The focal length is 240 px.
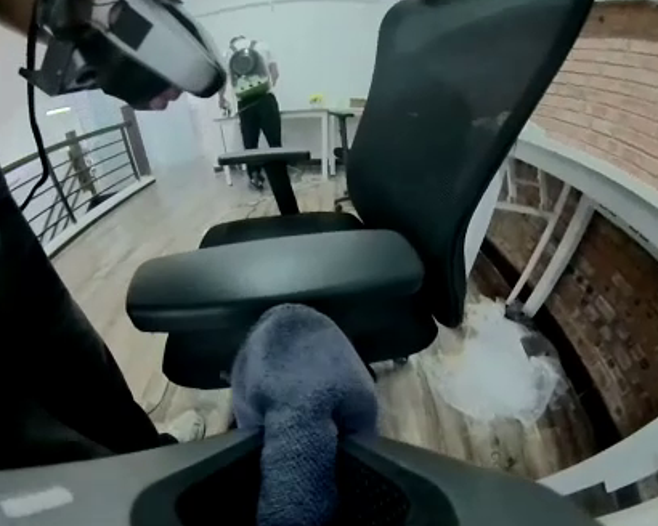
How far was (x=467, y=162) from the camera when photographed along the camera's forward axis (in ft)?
1.09

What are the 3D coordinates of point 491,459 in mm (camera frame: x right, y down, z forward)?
(534, 576, 535)

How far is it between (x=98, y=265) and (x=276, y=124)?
1.99 metres

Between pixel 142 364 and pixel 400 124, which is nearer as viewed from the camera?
pixel 400 124

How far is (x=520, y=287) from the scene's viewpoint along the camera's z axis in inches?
41.29

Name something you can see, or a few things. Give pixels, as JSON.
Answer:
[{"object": "blue cloth", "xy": [300, 369]}]

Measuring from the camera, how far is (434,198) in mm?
404

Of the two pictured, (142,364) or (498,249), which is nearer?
(142,364)

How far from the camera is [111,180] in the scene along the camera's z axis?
275.4 centimetres

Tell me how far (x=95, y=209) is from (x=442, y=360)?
380.8 centimetres

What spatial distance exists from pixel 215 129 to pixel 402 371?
3.49 meters

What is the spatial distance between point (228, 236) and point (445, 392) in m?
0.86

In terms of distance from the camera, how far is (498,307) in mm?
983

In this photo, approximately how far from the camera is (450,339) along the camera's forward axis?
0.92 meters

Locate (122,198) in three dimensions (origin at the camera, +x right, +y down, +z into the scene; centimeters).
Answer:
(-267.7, -99.3, 261.0)

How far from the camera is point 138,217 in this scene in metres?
2.09

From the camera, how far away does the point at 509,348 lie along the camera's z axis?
0.81 m

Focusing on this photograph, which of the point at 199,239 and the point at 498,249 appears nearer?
the point at 498,249
